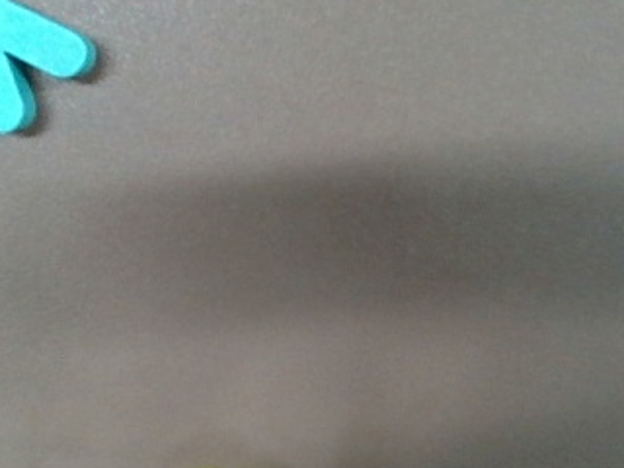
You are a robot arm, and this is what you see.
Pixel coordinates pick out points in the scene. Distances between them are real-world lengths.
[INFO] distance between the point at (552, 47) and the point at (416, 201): 1.5 inches
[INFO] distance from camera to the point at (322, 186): 5.7 inches
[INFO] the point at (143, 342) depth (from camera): 5.8 inches
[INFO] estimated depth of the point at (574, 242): 5.9 inches
